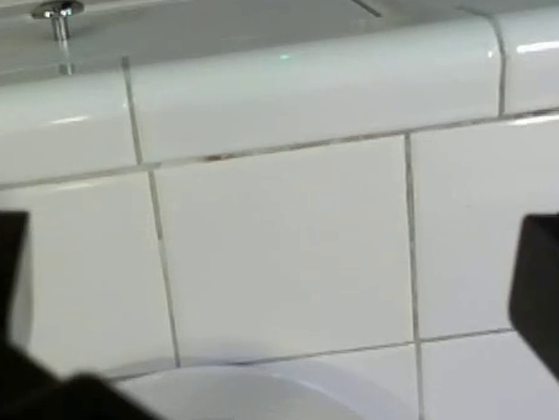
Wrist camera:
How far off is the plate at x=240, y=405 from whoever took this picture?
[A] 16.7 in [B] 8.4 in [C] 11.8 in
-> A
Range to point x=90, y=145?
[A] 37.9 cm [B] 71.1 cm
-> A
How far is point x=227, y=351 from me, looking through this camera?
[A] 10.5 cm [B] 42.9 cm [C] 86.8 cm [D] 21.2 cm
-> B
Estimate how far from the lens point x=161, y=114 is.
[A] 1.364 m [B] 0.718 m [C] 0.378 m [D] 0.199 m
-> C
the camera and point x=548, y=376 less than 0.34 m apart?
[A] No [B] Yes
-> A
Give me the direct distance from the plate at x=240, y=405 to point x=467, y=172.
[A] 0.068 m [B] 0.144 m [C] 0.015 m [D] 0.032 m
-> B
